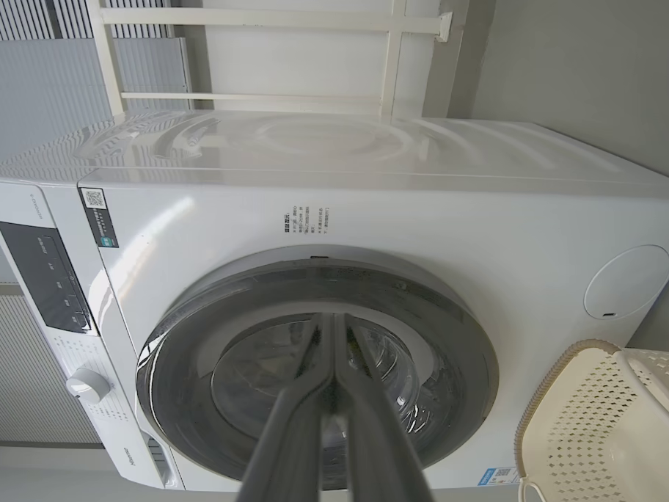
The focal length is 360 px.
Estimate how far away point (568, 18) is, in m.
0.60
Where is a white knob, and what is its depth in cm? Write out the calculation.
Position in the image: (86, 386)
Edges: (72, 375), (104, 396)
Size in the image = √((104 - 72)² + (396 - 375)²) = 38 px
Actual size ≈ 5.0 cm
Distance from the camera = focal length · actual size / size in the image = 360 · 5.0 / 38 = 47.4 cm
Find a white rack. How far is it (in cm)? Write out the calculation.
Position in the image: (393, 24)
Edges: (99, 57), (398, 57)
Size in the image = 398 - 99 = 299 px
Actual size ≈ 70.4 cm
Distance from the camera = focal length · actual size / size in the image = 360 · 70.4 / 299 = 84.8 cm
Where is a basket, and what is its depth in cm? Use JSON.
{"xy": [654, 450], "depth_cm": 44.3}
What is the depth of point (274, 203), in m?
0.34
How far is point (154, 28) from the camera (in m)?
0.84
